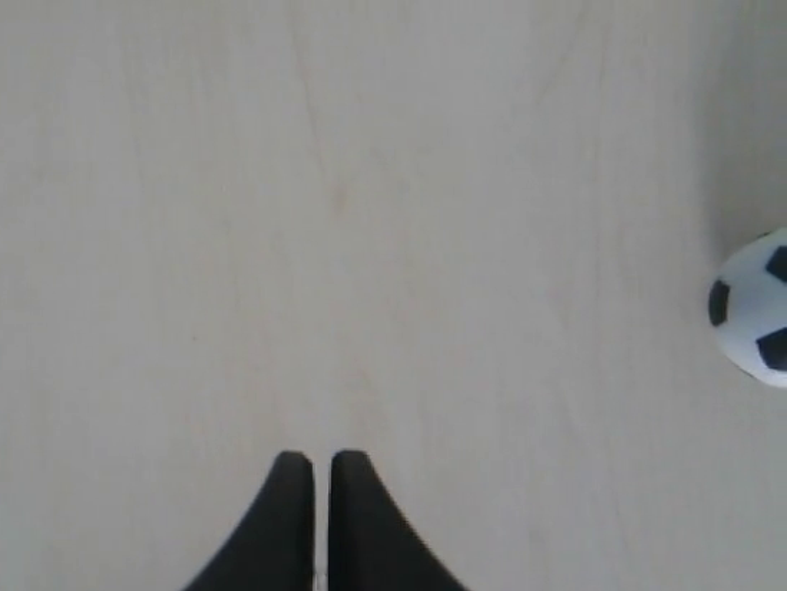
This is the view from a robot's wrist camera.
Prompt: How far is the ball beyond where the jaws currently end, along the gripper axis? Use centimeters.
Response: roughly 3.9 cm

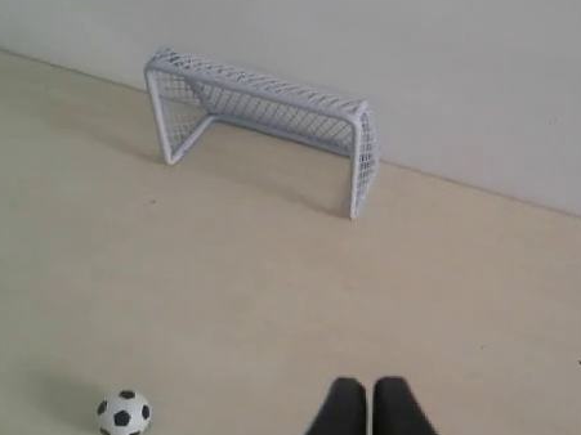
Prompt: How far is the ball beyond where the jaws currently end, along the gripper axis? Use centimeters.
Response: roughly 27.4 cm

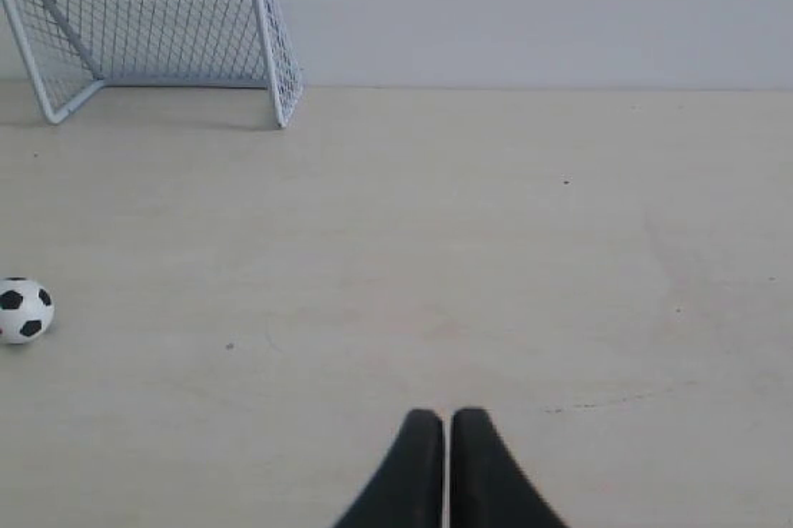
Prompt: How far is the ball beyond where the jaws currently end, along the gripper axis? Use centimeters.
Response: roughly 24.5 cm

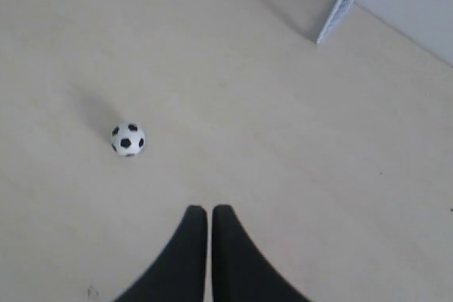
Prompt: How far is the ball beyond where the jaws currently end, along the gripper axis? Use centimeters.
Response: roughly 27.2 cm

